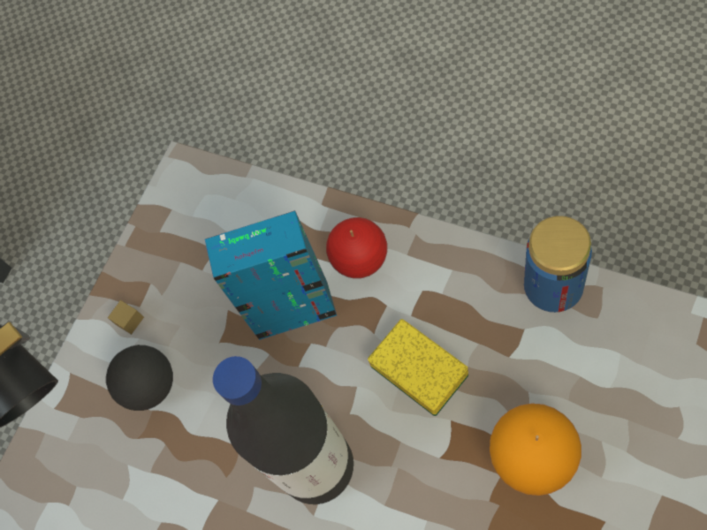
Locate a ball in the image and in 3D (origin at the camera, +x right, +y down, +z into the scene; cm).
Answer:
(139,377), at (-21.0, 11.0, 87.5)

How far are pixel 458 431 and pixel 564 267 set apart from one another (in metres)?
0.194

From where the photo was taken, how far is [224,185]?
102.4 cm

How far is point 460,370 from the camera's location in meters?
0.868

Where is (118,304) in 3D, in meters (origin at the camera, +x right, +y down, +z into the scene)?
(-0.251, 0.042, 0.956)

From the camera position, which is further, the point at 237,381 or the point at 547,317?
the point at 547,317

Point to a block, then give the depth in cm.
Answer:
(125,317), 94.8 cm

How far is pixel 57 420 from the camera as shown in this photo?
3.076ft

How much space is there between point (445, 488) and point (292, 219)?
0.295m

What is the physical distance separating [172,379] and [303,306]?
15.4 centimetres

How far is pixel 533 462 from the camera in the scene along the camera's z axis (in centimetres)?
77.9

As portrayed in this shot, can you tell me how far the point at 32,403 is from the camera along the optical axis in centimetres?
84.4

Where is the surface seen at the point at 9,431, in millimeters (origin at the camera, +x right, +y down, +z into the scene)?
(-662, 320, 1720)

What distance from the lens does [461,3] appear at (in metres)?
1.972

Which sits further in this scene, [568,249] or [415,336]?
[415,336]

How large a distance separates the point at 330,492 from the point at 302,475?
10.3 centimetres

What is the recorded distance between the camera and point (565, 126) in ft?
5.938

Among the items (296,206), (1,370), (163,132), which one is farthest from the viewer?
(163,132)

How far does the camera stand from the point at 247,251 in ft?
2.605
